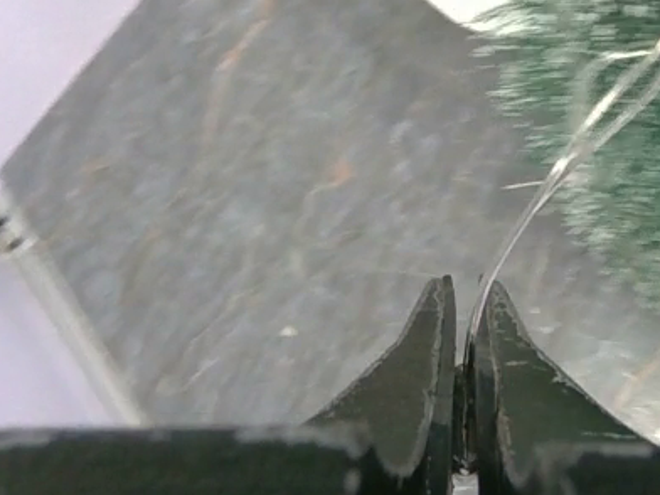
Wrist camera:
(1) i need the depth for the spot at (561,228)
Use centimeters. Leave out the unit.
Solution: 47.3
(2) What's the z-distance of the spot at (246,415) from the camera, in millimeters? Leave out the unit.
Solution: 591
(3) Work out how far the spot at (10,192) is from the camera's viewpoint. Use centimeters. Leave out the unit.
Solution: 74.1
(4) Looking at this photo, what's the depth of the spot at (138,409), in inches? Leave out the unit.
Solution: 25.4
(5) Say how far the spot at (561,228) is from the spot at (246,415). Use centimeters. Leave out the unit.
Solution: 28.2
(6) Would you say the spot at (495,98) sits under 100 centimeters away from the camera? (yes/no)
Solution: yes
